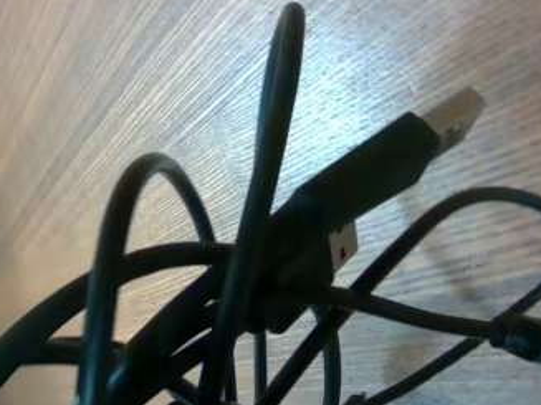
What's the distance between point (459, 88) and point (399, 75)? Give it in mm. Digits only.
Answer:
20
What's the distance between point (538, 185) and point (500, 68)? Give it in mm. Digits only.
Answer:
35
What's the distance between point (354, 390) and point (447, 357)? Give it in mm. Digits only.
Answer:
49
